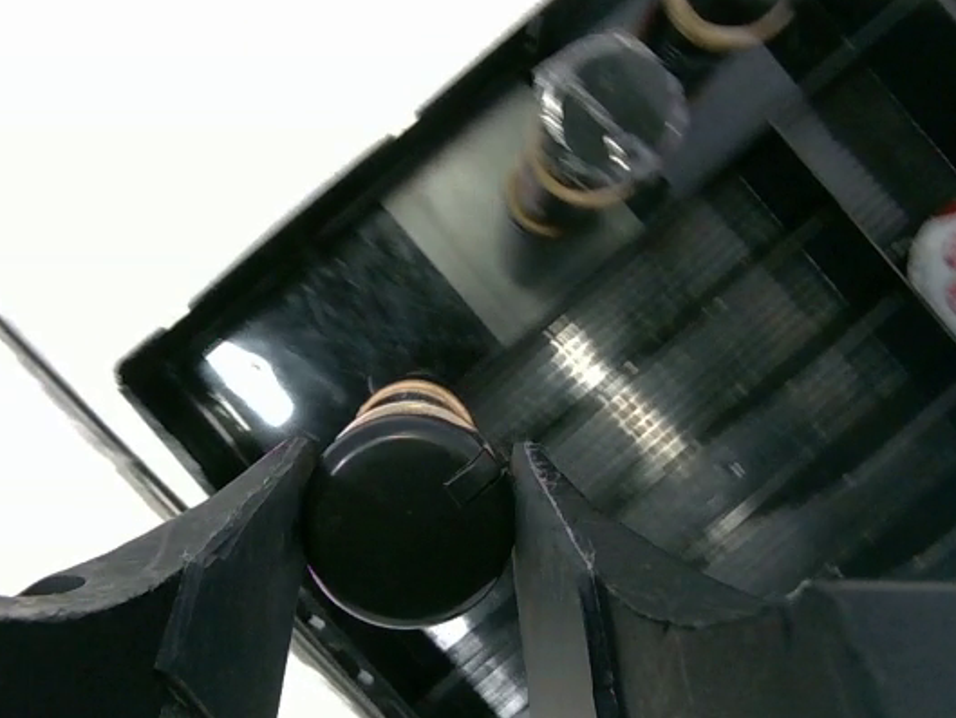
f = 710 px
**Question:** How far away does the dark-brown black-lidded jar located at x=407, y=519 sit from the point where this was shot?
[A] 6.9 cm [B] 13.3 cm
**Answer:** B

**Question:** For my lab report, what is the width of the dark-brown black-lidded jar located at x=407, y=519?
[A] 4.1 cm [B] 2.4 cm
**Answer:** A

